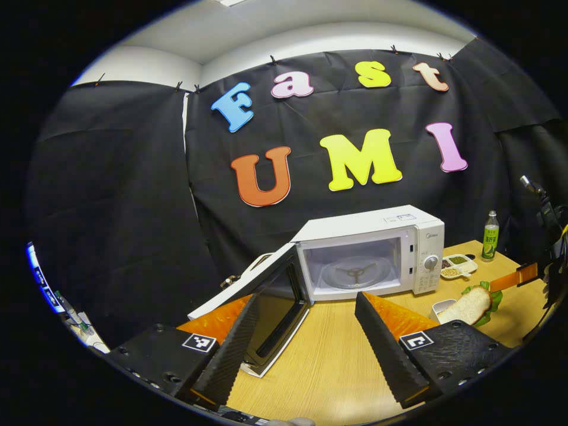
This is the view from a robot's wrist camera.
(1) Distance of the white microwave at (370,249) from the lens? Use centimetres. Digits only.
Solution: 62.7
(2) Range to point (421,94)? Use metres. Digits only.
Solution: 0.630
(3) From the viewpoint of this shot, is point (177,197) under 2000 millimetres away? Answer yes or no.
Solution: yes
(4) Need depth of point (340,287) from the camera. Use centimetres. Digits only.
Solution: 54.8
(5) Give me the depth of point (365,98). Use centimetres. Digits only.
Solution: 74.5
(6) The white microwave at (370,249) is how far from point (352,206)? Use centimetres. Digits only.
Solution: 29.5
